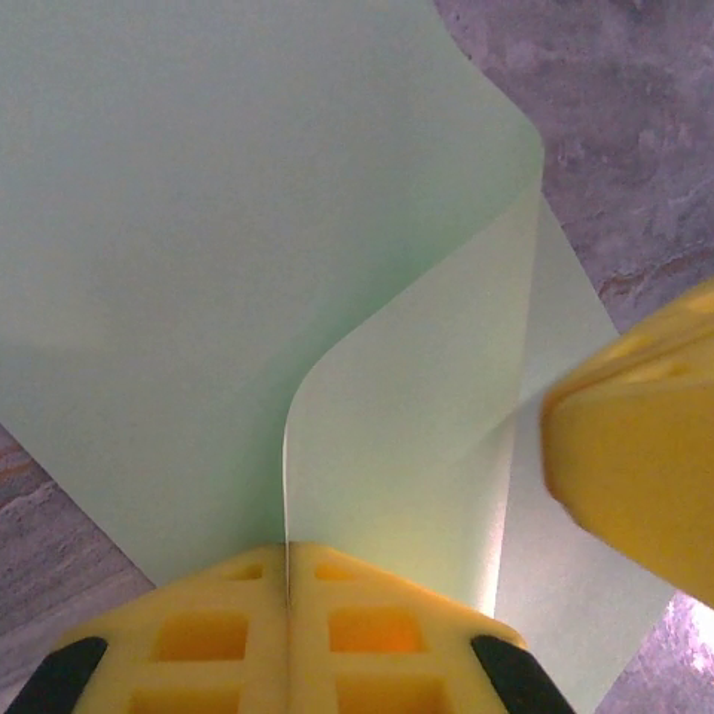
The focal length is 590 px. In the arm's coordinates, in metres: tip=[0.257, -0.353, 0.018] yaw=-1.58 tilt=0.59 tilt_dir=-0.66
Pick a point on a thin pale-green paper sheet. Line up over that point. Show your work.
Thin pale-green paper sheet: at (131, 208)
Where the gripper would land: (279, 572)
Offset right in the picture: about -0.025 m
Offset up in the picture: about 0.056 m
Picture right, in the arm's axes = (cos(yaw), sin(yaw)) = (cos(-1.58), sin(-1.58)) = (-0.009, -1.000)
Picture up, in the arm's axes = (-sin(yaw), cos(yaw)) = (1.000, -0.009)
Move = offset right * picture right + offset up * picture up = -0.025 * (-0.009, -1.000) + 0.056 * (1.000, -0.009) = (0.056, 0.024) m
New position = tip + move = (0.257, -0.353) + (0.056, 0.024) = (0.313, -0.329) m
Length of the move = sqrt(0.056^2 + 0.024^2) = 0.061 m
Lined up before the move (within 0.02 m)? 0.061 >= 0.02, so no
